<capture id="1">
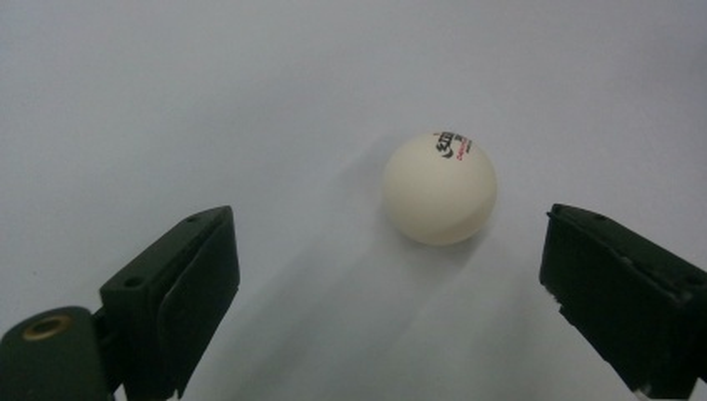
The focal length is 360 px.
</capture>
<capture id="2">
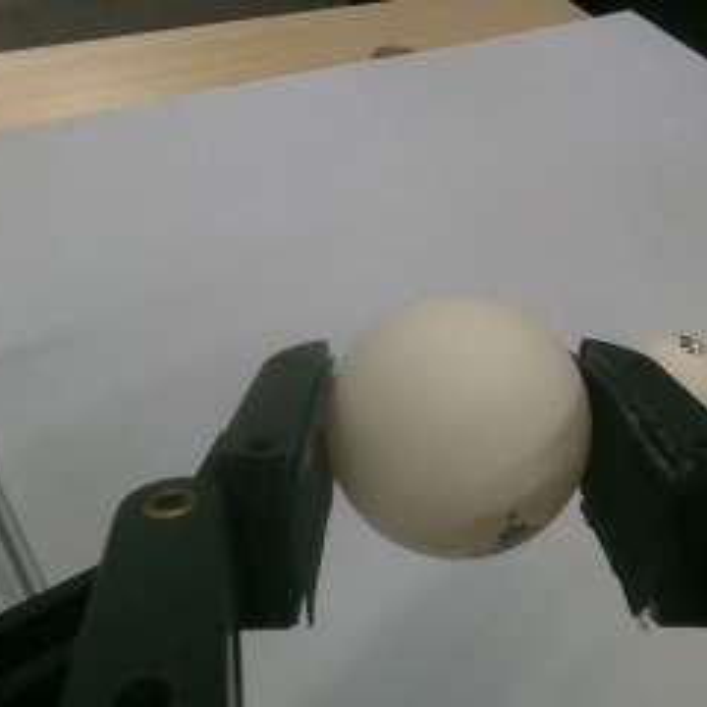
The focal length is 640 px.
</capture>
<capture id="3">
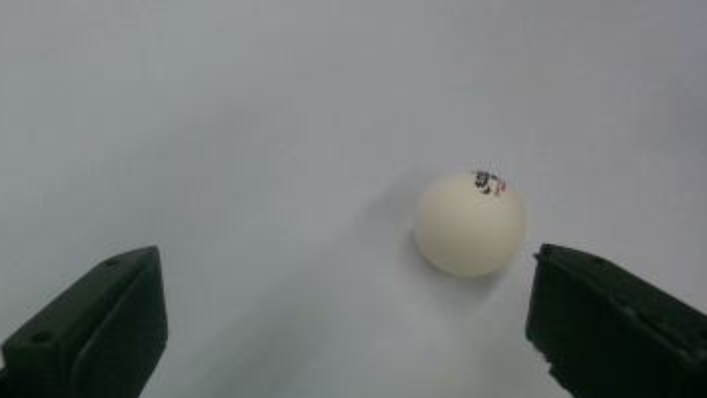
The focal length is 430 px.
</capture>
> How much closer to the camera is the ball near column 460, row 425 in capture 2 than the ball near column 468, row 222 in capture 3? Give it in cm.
7.9 cm
